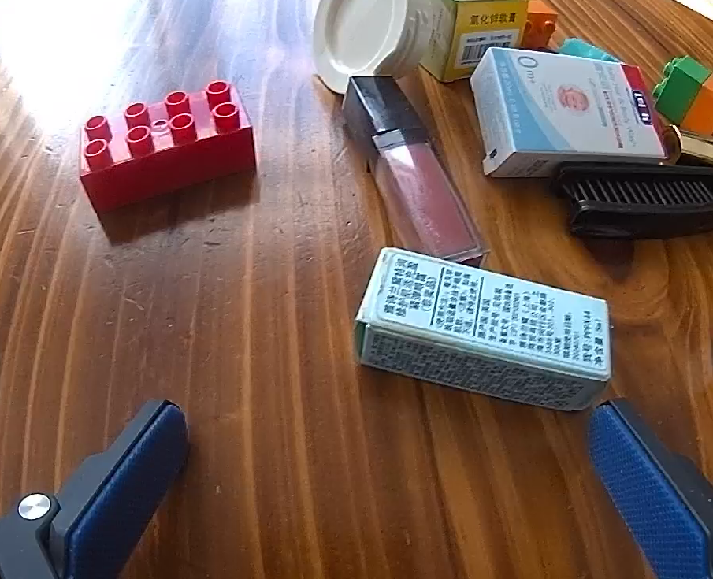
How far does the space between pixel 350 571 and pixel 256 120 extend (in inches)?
6.57

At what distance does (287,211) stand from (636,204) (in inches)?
4.96

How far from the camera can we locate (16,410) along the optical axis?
4.55 inches

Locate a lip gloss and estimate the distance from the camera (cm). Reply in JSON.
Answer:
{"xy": [416, 177], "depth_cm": 14.7}

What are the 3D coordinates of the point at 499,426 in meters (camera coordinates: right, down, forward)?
(0.038, 0.038, 0.125)

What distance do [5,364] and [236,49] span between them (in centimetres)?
18.4

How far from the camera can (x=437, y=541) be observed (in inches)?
4.22

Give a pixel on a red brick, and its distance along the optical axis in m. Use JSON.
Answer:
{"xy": [168, 142], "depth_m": 0.152}

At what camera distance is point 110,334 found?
0.435ft

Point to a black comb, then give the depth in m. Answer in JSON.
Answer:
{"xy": [653, 202], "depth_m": 0.160}

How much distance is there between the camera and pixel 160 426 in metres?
0.10

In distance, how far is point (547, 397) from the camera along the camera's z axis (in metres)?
0.12

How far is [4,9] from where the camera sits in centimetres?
27.4

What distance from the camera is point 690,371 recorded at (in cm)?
13.5

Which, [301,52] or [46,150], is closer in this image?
[46,150]

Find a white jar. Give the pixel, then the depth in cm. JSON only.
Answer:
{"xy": [361, 12], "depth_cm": 18.6}

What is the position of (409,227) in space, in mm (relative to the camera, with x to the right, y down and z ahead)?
(16, -19, 144)

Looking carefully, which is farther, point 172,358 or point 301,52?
point 301,52

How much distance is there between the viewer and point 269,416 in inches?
4.85

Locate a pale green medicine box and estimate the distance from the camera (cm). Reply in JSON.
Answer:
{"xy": [484, 339], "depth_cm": 11.2}

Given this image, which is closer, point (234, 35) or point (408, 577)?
point (408, 577)

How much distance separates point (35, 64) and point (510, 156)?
0.27 metres
